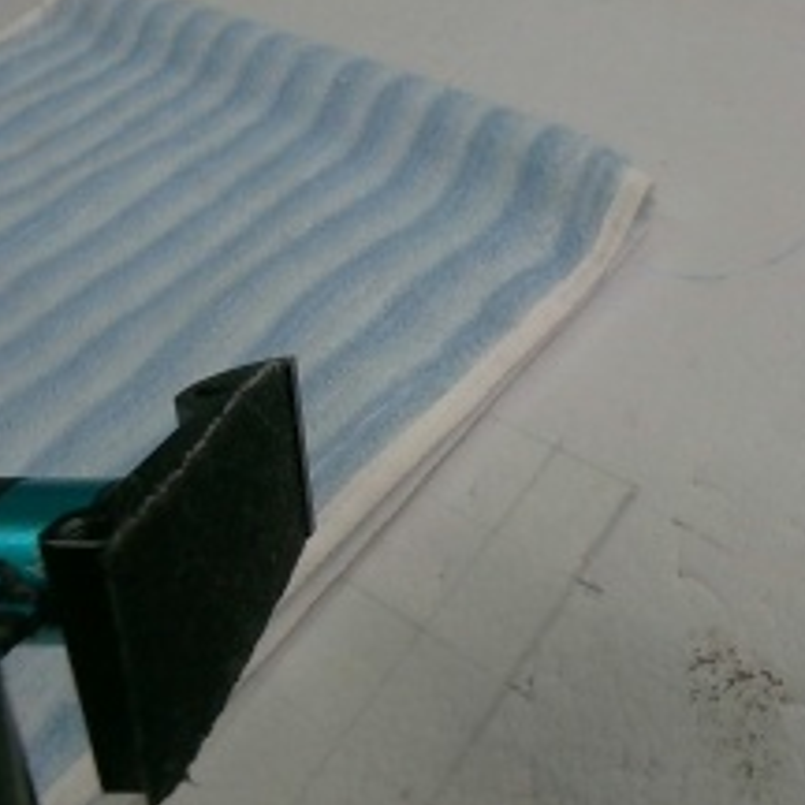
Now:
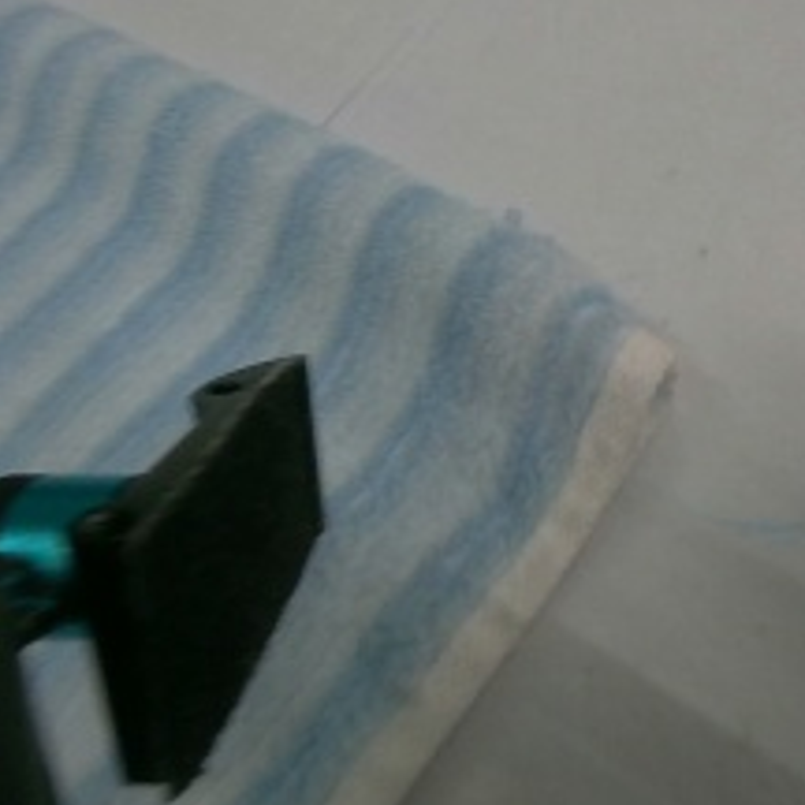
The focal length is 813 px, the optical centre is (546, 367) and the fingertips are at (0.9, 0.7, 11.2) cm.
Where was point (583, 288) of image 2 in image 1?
[607, 146]
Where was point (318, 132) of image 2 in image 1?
[448, 78]
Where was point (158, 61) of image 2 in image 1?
[337, 44]
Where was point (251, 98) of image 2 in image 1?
[401, 64]
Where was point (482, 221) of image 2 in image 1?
[544, 123]
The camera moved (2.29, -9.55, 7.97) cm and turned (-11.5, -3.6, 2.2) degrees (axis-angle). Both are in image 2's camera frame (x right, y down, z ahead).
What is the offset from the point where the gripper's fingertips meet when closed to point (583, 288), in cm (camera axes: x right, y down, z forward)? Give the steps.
Same point in image 1: (607, 146)
Lens distortion: small
With the camera's turn undone = (607, 146) rotated by (11.5, 3.6, -2.2) degrees = (653, -48)
Disparity in y = -48 - 288 = -336 px
Pixels from centre = -48 - 367 = -415 px
Depth = (focal length * move down - pixels from centre * move ahead) / disparity = (813 * (-9.55) - (-415) * 7.97) / (-336) = (-7764.15 - (-3307.55)) / (-336) = -4456.6 / (-336) = 13.3 cm
Right of the camera = (x - centre x) * depth / focal length = (583 - 546) * 13.3 / 813 = 0.6 cm
Down from the camera = (y - centre y) * depth / focal length = (288 - 367) * 13.3 / 813 = -1.3 cm
From the fingertips = (right, down, depth) - fingertips = (0.6, -1.3, 13.3) - (0.9, 0.7, 11.2) = (-0.3, -2.0, 2.1) cm
If I closed now, would that point be between the fingertips? no
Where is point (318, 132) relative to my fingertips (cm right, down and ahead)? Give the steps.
Same point in image 1: (448, 78)
Lens distortion: small
With the camera's turn undone = (448, 78) rotated by (11.5, 3.6, -2.2) degrees = (477, -117)
Disparity in y = -117 - 132 = -249 px
Pixels from centre = -117 - 367 = -484 px
Depth = (focal length * move down - pixels from centre * move ahead) / disparity = (813 * (-9.55) - (-484) * 7.97) / (-249) = (-7764.15 - (-3857.48)) / (-249) = -3906.67 / (-249) = 15.7 cm
Right of the camera = (x - centre x) * depth / focal length = (318 - 546) * 15.7 / 813 = -4.4 cm
Down from the camera = (y - centre y) * depth / focal length = (132 - 367) * 15.7 / 813 = -4.5 cm
From the fingertips = (right, down, depth) - fingertips = (-4.4, -4.5, 15.7) - (0.9, 0.7, 11.2) = (-5.3, -5.2, 4.5) cm
If I closed now, would that point be between the fingertips? no
